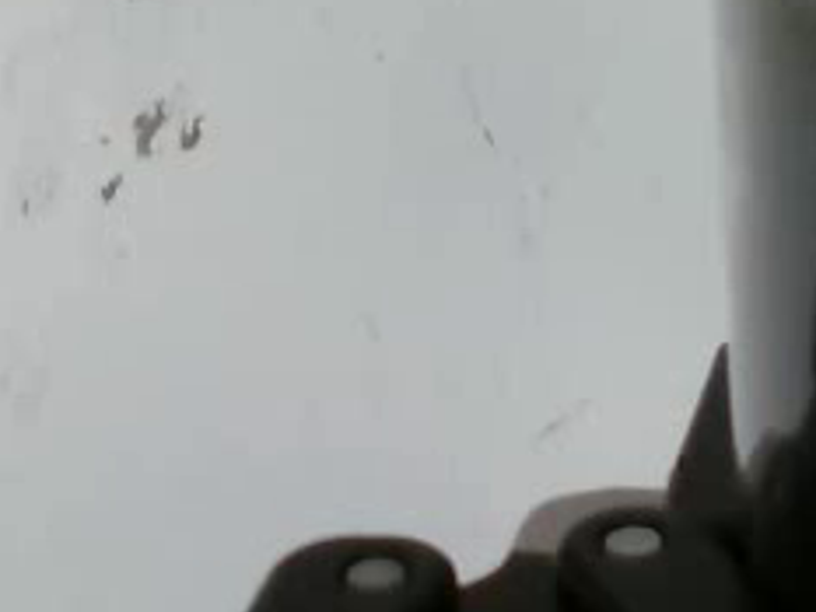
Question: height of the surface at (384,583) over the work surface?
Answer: Its height is 0.142 m.

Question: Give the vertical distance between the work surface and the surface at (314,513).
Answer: Its height is 0.000 m.

